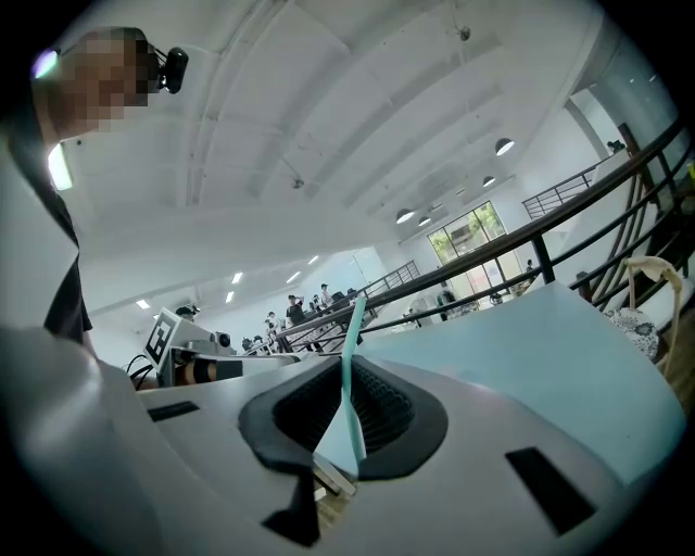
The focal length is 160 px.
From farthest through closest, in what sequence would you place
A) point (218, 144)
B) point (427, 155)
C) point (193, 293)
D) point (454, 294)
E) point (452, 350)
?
point (454, 294) > point (193, 293) > point (427, 155) > point (218, 144) > point (452, 350)

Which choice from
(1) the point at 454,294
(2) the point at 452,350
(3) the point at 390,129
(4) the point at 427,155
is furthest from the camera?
(1) the point at 454,294

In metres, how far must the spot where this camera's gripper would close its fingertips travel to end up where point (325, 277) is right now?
6.495

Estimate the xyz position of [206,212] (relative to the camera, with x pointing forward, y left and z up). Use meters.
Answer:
(2.316, 2.516, 1.162)

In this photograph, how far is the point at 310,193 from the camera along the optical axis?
398.9 centimetres

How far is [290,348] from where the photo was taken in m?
2.356

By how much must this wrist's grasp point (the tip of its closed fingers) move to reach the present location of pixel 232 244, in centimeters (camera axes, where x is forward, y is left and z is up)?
(267.3, 219.2, 67.0)

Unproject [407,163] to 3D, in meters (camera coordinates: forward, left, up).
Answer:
(4.019, -1.756, 3.264)

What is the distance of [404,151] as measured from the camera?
3.614 m

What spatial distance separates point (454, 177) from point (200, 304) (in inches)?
445.67

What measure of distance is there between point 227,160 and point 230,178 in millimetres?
399

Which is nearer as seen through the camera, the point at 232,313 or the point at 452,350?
the point at 452,350

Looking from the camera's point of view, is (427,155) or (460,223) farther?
(460,223)

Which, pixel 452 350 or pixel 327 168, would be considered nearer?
pixel 452 350

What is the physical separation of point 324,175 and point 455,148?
4.191 metres

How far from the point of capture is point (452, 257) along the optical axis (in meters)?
6.566

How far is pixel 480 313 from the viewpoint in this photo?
2.340ft

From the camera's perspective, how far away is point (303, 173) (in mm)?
3209

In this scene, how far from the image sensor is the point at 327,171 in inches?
137.14

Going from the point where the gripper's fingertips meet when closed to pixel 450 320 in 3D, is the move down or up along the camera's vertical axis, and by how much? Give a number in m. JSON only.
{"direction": "down", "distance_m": 0.205}

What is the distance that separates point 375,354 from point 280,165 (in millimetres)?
3358

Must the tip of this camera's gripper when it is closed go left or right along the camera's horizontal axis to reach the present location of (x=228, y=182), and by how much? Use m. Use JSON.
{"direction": "left", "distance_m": 2.112}

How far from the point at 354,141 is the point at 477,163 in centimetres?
538.0

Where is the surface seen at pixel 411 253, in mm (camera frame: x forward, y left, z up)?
(6810, -2788, 1007)

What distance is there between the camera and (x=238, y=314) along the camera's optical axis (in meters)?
5.927

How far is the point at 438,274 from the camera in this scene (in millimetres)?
908

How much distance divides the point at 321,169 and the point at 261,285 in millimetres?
4873
